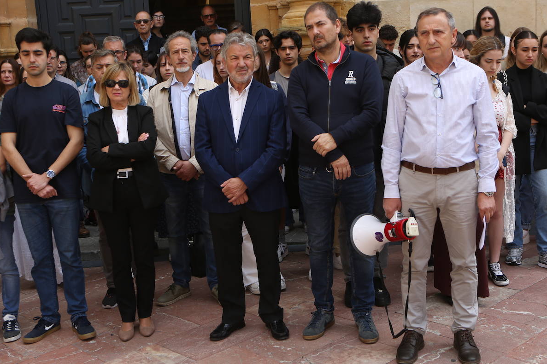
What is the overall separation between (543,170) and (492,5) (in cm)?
343

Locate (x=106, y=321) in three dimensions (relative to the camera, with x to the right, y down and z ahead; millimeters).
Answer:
(-1313, 1100, 5125)

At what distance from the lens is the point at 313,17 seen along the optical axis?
437cm

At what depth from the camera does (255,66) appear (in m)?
4.78

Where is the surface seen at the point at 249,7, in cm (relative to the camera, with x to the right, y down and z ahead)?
(-36, -259, 964)

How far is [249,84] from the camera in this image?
15.2ft

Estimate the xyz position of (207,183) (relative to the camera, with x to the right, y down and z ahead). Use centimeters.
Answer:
(-47, 1, 460)

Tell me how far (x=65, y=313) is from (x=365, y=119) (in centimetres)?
294

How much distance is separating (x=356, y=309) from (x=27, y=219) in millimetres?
2453

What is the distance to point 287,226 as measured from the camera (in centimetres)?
729

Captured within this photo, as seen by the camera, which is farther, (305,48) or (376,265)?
(305,48)

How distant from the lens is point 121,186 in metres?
4.64

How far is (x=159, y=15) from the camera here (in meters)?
8.84

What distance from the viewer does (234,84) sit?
4.61m

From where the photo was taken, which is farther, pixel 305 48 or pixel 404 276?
pixel 305 48

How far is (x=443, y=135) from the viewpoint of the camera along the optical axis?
12.9 ft

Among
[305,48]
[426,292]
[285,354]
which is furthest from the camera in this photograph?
[305,48]

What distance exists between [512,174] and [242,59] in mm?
2702

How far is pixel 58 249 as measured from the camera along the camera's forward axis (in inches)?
191

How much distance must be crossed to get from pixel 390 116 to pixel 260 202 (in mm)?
1058

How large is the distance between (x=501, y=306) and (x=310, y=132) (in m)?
2.02

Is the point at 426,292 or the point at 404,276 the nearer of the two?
the point at 404,276

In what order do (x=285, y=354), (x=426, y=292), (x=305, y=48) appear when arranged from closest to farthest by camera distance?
1. (x=285, y=354)
2. (x=426, y=292)
3. (x=305, y=48)
